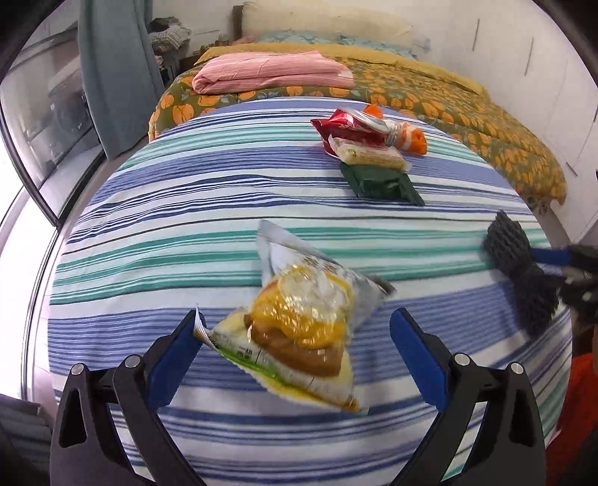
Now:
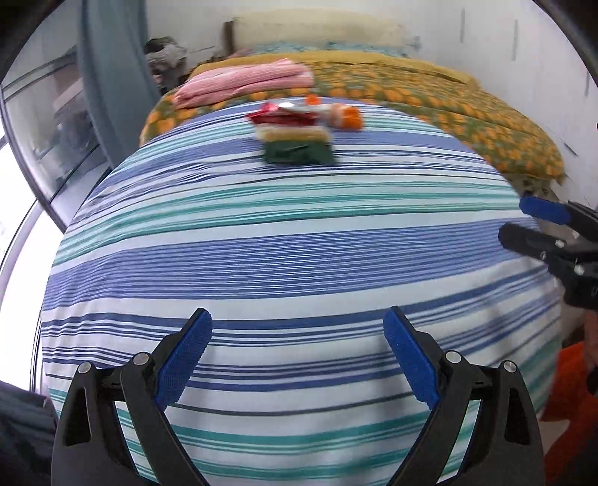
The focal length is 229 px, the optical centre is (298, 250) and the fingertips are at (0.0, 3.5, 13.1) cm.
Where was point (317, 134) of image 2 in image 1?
[396, 160]
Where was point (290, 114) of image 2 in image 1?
[370, 132]
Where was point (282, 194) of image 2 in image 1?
[387, 242]
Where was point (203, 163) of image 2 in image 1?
[259, 178]
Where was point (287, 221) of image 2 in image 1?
[405, 281]
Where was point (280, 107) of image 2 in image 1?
[358, 121]
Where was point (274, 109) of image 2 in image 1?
[352, 122]
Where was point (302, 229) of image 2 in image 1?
[420, 291]
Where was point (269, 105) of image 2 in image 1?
[343, 115]
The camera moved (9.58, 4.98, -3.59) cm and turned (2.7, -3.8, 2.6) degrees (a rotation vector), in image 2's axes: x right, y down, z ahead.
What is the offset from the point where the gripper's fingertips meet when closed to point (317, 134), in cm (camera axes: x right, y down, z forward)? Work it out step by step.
Match in image 1: (396, 160)
Lens distortion: too large to triangulate
Estimated depth ~ 25.7 cm
Right of the camera ~ 2.4 cm
Down from the camera ~ -14.5 cm
From the fingertips = (right, down, depth) - fingertips = (2.4, -14.5, 25.7) - (0.0, 3.5, 13.1) = (2.4, -18.0, 12.6) cm
Between the fingers? no
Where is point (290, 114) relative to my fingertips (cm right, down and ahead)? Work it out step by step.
Match in image 1: (370, 132)
Lens distortion: too large to triangulate
Estimated depth ~ 25.3 cm
Right of the camera ~ -1.0 cm
Down from the camera ~ -17.2 cm
From the fingertips = (right, down, depth) - fingertips = (-1.0, -17.2, 25.3) - (0.0, 3.5, 13.1) = (-1.0, -20.7, 12.2) cm
Between the fingers? no
